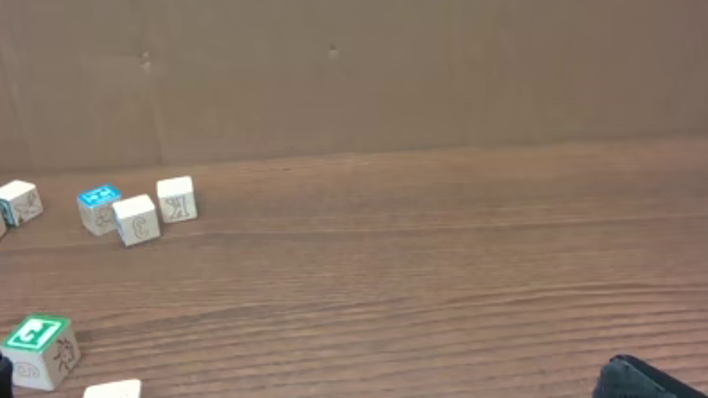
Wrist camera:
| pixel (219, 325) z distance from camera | 0.393 meters |
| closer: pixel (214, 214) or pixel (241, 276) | Pixel (241, 276) |
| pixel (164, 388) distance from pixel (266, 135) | 0.329 meters |
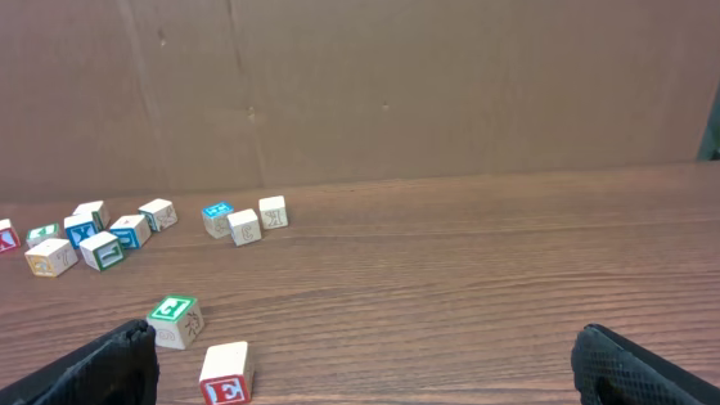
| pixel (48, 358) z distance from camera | 0.363 meters |
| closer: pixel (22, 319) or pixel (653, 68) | Pixel (22, 319) |
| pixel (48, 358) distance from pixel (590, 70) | 0.683 meters |
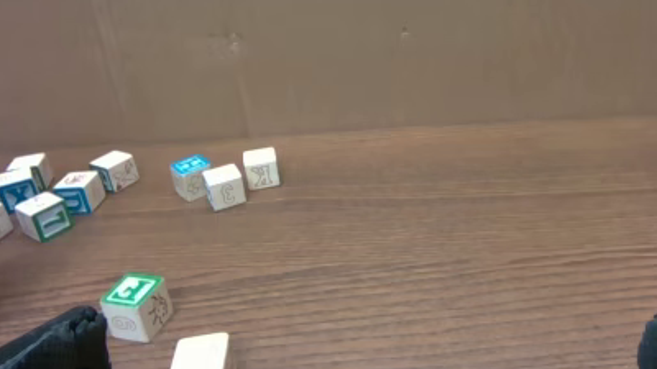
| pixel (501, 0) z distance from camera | 0.539 meters |
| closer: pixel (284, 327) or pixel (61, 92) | Pixel (284, 327) |
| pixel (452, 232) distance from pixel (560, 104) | 0.263 meters |
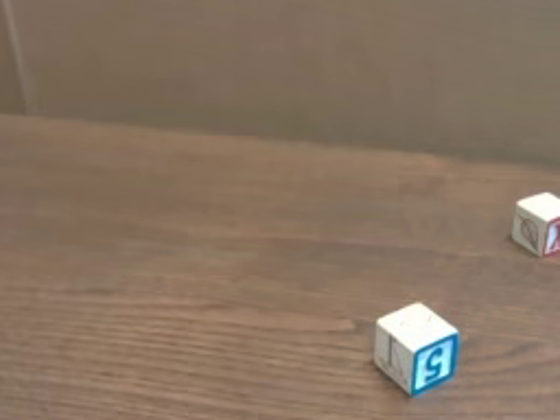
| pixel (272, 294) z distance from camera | 0.432 meters |
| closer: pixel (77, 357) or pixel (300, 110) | Pixel (77, 357) |
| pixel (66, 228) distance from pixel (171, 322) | 0.143 meters |
